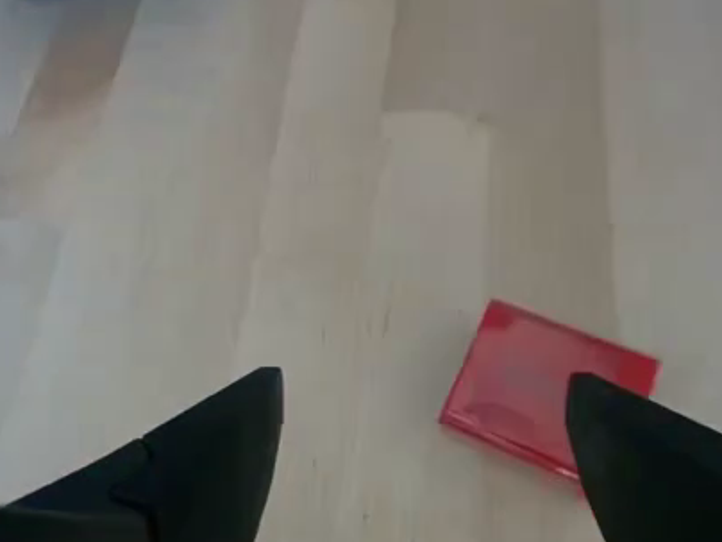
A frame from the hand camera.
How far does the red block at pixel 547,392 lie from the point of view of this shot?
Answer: 17.5 centimeters.
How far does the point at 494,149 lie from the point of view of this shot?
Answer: 24.4 centimeters.
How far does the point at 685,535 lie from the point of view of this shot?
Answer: 7.0 centimeters.
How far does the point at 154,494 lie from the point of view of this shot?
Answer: 6.0 centimeters.
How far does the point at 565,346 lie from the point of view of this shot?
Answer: 17.9 centimeters.
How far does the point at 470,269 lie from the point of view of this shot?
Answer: 22.3 centimeters.
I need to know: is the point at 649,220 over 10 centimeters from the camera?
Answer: Yes.
